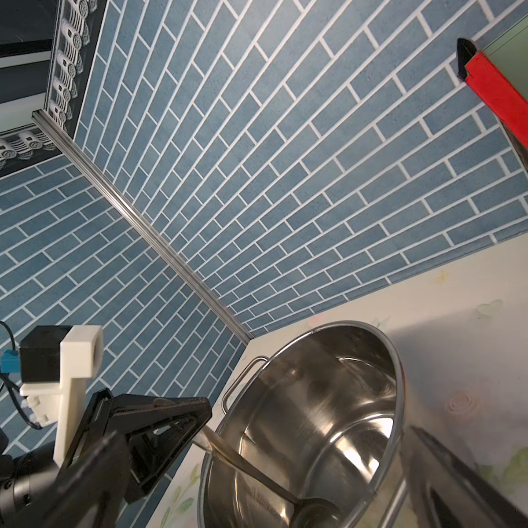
Where does the steel pot seen at <312, 422> sit laterally compared with the fingertips in cm? Roughly is fine. -> 8 right
Where does the spoon seen at <315, 512> sit laterally compared with the fingertips in cm? Roughly is fine. -> 7 right
Tool tip moves 61 centimetres along its heading. Still short of the steel pot seen at <312, 422> afterwards? (yes/no) -> No
